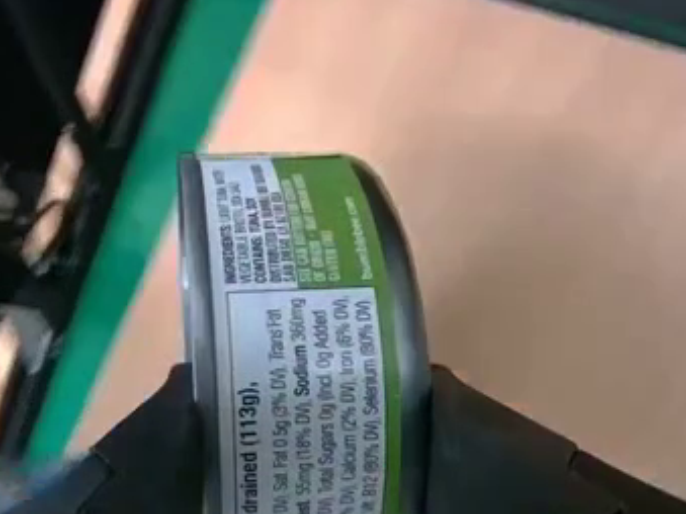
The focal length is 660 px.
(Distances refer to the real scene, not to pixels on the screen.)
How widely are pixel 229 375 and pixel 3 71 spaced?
1.762 m

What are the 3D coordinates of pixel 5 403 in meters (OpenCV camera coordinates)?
(-0.391, 0.170, 0.705)

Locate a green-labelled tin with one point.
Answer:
(300, 363)

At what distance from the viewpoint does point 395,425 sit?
92 millimetres

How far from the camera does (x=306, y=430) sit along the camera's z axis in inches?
3.51

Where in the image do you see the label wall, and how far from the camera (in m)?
(290,421), 0.089 m

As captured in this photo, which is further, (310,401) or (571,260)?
(571,260)

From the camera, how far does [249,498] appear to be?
0.088 m

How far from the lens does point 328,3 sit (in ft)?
0.713

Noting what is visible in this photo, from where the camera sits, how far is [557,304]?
0.456ft

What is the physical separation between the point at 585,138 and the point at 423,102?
47 millimetres

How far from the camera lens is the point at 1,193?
264.2 cm

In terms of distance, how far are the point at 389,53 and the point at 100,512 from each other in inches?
6.30

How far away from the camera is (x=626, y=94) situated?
13.9cm

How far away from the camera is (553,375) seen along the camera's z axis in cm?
13.6

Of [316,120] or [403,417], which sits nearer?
[403,417]

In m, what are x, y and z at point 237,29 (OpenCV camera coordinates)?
(-0.086, -0.184, 0.532)

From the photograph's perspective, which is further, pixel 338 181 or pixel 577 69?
pixel 577 69
